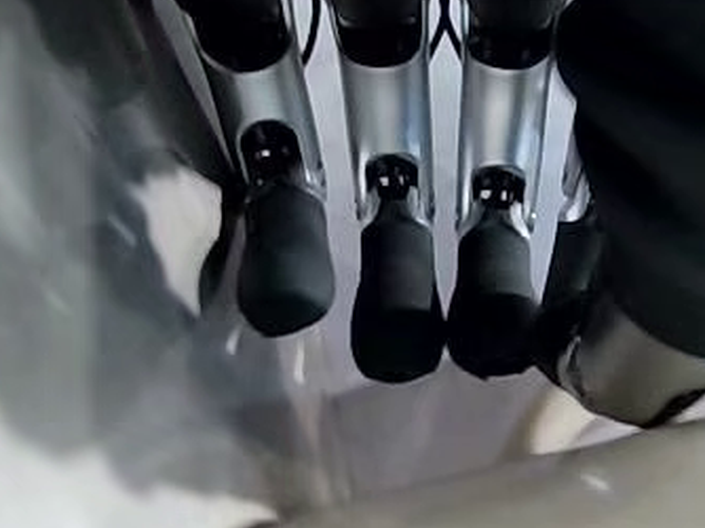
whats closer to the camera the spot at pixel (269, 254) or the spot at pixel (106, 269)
the spot at pixel (106, 269)
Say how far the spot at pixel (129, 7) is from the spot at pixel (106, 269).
4.2 cm
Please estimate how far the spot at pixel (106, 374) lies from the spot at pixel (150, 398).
0.9 cm
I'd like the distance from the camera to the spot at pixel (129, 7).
10.2 cm
